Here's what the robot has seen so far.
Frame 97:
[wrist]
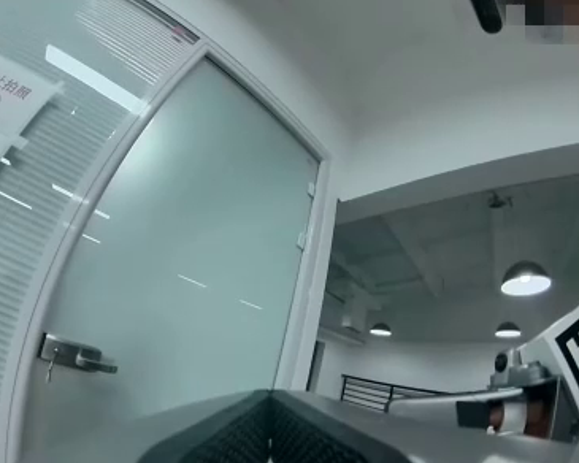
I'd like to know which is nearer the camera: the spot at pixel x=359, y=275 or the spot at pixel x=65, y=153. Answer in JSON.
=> {"answer": "spot at pixel x=65, y=153"}
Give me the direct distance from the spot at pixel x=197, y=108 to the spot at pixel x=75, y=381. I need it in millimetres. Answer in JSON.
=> {"answer_mm": 1030}
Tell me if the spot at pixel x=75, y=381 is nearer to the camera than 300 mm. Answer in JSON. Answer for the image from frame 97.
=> {"answer": false}
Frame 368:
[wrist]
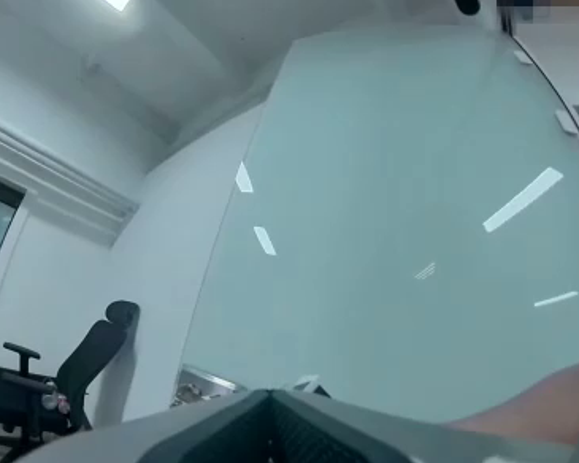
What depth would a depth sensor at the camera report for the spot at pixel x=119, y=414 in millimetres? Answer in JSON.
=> {"answer_mm": 881}
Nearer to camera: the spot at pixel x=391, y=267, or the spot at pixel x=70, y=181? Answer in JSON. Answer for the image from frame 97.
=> {"answer": "spot at pixel x=70, y=181"}
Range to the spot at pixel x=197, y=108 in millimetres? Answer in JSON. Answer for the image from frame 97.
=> {"answer_mm": 904}
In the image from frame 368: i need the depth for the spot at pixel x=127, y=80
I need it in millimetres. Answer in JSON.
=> {"answer_mm": 2131}
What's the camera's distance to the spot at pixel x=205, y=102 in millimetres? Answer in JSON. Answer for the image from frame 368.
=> {"answer_mm": 2409}
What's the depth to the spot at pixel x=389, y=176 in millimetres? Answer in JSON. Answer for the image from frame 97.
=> {"answer_mm": 1320}
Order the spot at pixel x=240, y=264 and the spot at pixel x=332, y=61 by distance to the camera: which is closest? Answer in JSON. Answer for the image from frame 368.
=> {"answer": "spot at pixel x=240, y=264"}
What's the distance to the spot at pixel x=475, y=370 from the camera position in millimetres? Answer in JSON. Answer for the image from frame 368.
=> {"answer_mm": 266}
